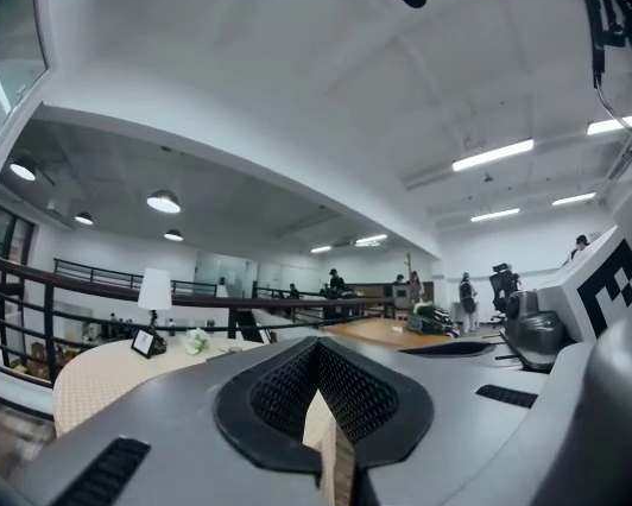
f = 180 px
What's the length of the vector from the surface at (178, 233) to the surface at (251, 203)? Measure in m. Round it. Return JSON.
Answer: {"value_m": 2.4}
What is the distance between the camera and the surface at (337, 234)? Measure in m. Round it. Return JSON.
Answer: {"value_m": 6.5}
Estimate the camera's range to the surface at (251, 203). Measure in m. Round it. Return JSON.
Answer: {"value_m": 4.7}
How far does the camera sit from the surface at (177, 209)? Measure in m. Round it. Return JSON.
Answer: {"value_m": 2.4}
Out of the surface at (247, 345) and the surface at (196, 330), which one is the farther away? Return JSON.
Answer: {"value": "surface at (247, 345)"}
